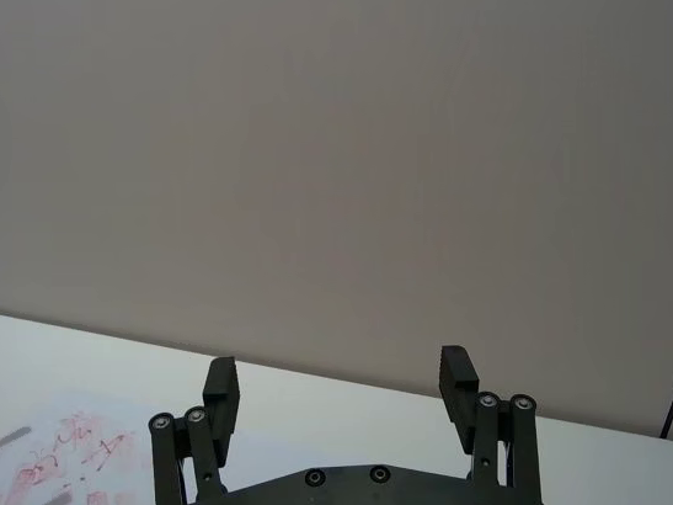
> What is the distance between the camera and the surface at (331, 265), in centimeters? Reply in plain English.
The surface at (331, 265) appears at a camera distance of 42.1 centimeters.
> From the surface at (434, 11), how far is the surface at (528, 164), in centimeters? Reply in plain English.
From the surface at (434, 11) to the surface at (528, 164) it is 12.2 centimeters.
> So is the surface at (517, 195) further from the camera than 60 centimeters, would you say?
no
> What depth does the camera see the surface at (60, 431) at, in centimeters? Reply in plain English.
The depth of the surface at (60, 431) is 39.3 centimeters.
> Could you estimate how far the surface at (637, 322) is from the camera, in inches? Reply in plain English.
The z-distance from the camera to the surface at (637, 322) is 13.8 inches.
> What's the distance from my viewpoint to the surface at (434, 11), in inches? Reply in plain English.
Relative to the camera, the surface at (434, 11) sits at a depth of 12.6 inches.
